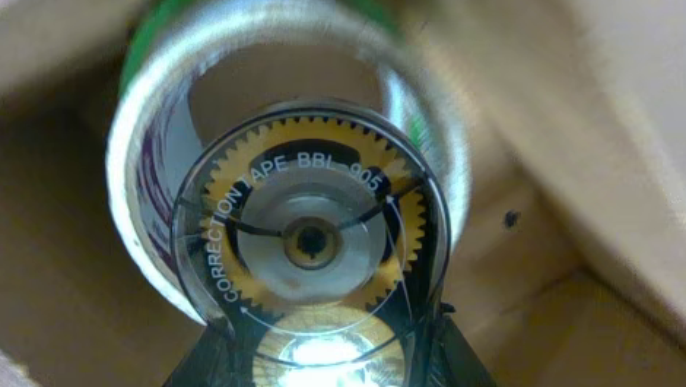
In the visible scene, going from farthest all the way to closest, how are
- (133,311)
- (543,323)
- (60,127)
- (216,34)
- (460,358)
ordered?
(543,323)
(60,127)
(133,311)
(216,34)
(460,358)

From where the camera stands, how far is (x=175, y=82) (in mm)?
117

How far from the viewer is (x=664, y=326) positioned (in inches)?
6.48

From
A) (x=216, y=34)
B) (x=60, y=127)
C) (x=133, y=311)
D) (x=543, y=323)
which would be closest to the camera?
(x=216, y=34)

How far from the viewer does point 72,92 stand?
17.0cm

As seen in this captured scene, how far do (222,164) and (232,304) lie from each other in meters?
0.02

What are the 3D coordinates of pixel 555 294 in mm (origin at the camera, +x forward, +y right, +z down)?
(214, 94, 44)

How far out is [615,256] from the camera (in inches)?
6.56

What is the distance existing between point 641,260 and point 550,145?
44mm

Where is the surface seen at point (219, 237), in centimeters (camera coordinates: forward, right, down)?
(8.2, -2.1, 0.7)

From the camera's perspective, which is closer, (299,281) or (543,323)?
(299,281)

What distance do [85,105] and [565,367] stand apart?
0.21 metres

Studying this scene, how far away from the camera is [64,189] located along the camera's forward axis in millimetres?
156

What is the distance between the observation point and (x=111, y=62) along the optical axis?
16.9cm

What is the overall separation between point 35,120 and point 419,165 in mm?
146

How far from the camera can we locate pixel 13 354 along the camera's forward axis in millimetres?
108

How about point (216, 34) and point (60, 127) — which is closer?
point (216, 34)

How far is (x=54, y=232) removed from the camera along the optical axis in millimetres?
141

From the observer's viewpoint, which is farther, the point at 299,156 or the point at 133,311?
the point at 133,311

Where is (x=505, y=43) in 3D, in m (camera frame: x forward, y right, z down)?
(0.137, 0.047, -0.044)

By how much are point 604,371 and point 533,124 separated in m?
0.09

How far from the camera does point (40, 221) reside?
138mm

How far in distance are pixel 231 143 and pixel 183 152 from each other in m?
0.10
